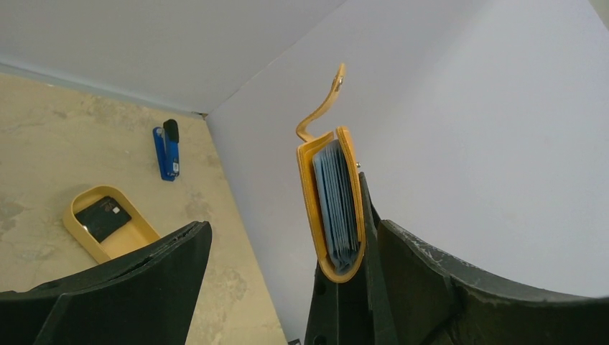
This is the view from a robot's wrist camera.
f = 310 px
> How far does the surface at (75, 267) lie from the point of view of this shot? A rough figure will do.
roughly 0.50m
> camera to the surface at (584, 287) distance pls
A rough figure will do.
roughly 0.58m
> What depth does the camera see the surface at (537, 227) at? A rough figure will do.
roughly 0.61m
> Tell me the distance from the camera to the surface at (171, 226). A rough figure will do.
roughly 0.69m
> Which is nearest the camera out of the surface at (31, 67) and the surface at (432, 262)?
the surface at (432, 262)
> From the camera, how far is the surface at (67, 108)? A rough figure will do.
roughly 0.62m
